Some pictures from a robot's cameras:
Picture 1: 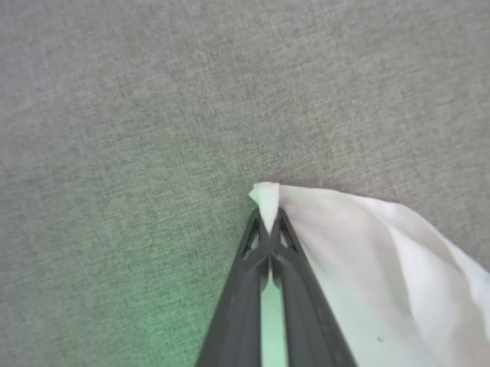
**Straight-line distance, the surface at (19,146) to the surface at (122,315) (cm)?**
7.7cm

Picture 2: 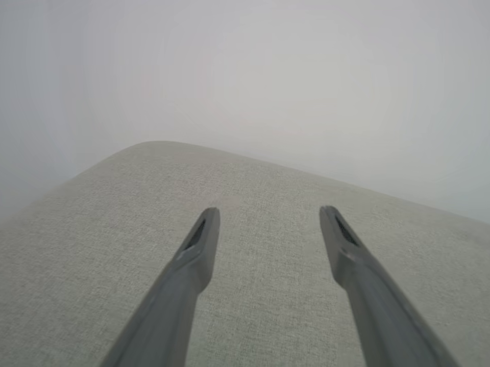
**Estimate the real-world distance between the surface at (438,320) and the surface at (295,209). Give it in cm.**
18.7cm

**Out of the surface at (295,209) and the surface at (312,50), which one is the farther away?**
the surface at (312,50)

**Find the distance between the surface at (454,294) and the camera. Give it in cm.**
24.0cm

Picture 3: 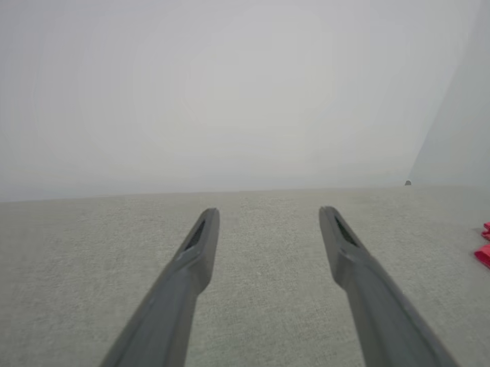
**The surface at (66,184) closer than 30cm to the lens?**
no

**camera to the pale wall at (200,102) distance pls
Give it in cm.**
46.9cm

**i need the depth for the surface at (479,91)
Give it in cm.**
62.4cm

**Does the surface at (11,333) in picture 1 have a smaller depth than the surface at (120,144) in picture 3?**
yes

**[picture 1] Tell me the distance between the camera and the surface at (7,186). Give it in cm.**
10.5cm

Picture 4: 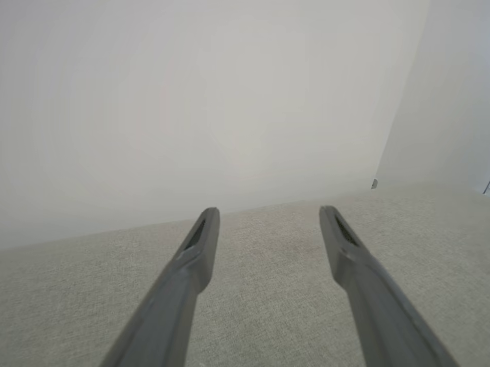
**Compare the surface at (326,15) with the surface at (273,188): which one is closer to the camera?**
the surface at (326,15)

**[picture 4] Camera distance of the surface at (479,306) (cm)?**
20.6cm

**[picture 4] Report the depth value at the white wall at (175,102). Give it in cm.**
40.4cm

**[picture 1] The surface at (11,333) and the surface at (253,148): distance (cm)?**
12.9cm

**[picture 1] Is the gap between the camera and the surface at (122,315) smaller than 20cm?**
yes

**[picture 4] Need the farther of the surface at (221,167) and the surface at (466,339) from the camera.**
the surface at (221,167)

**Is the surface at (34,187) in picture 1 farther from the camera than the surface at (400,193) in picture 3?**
no

